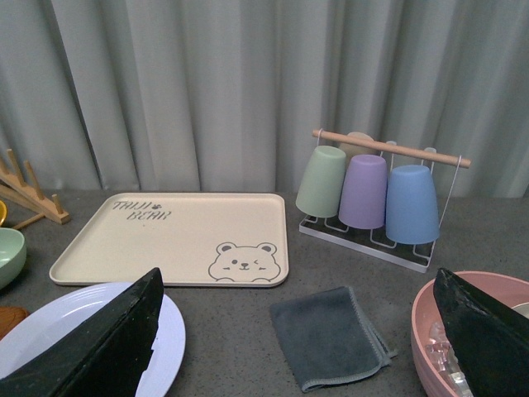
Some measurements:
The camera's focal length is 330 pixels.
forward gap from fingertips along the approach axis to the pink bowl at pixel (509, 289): 21 cm.
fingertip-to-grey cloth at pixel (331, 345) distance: 35 cm.
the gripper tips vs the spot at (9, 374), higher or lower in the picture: Higher.
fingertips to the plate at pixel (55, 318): Left by 28 cm, then down by 27 cm, then forward by 21 cm.
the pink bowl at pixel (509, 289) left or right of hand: Right.
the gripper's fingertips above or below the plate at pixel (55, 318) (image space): Above.
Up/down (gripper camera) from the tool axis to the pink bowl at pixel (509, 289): Down.
